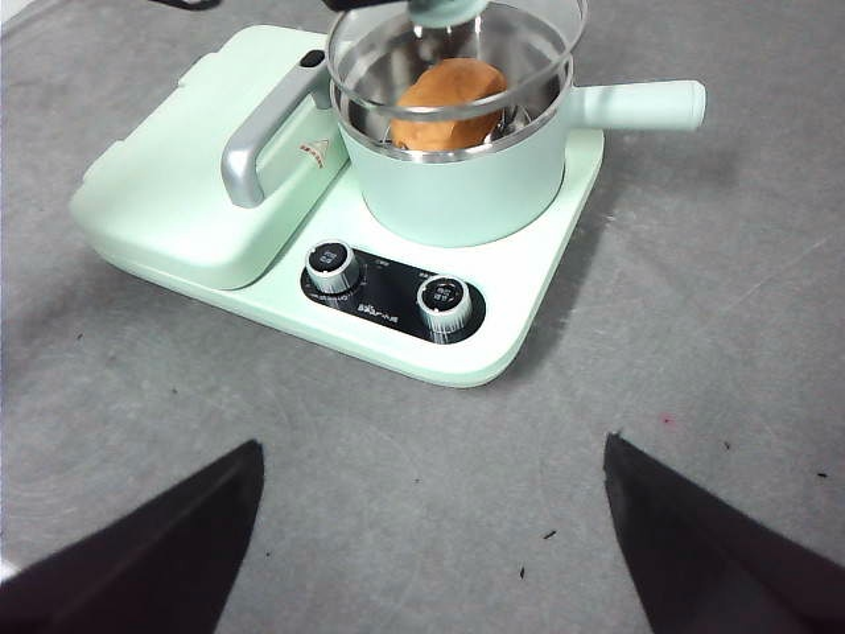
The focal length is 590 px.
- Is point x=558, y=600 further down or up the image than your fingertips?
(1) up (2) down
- (2) down
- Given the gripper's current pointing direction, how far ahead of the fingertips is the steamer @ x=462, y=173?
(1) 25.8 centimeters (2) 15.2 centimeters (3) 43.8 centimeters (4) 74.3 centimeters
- (1) 25.8 centimeters
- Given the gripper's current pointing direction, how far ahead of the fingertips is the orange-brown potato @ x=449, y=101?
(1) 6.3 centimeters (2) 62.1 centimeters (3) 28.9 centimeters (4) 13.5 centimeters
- (3) 28.9 centimeters
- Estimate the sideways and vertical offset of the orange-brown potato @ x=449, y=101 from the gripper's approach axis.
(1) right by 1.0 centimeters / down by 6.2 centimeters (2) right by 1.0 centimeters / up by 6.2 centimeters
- (2) right by 1.0 centimeters / up by 6.2 centimeters
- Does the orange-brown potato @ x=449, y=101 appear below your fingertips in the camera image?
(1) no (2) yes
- (1) no
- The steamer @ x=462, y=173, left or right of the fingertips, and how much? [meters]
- Right by 0.017 meters.
